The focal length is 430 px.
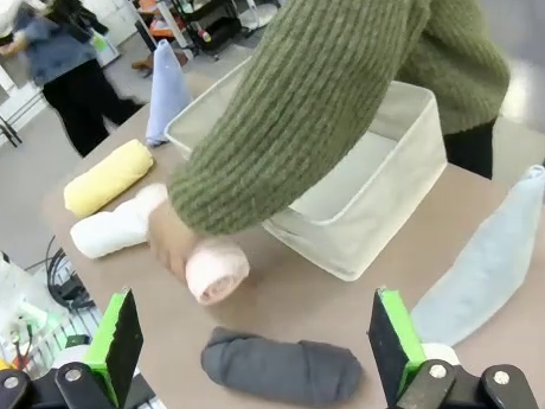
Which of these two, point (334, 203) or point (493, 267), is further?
point (334, 203)

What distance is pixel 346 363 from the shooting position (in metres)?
0.486

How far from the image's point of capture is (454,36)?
1.907ft

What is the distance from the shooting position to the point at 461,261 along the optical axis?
474 mm

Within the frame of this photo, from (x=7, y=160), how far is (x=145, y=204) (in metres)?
3.583

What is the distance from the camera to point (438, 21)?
565mm

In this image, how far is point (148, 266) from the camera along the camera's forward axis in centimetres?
78.5

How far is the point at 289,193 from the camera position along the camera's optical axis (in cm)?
42.7

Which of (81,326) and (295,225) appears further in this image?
(81,326)

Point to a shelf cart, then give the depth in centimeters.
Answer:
(204,8), 296.2 centimeters

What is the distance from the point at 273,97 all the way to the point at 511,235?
0.294 meters

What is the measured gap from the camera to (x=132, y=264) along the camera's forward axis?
2.628 feet

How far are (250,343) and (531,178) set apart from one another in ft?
1.251

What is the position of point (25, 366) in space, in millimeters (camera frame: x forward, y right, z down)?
(872, -592, 404)

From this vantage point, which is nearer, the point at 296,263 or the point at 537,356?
the point at 537,356

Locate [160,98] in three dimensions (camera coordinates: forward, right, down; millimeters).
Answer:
(1002, -272, -257)

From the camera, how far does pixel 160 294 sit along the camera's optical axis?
0.730 m

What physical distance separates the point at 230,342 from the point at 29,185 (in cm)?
313.6
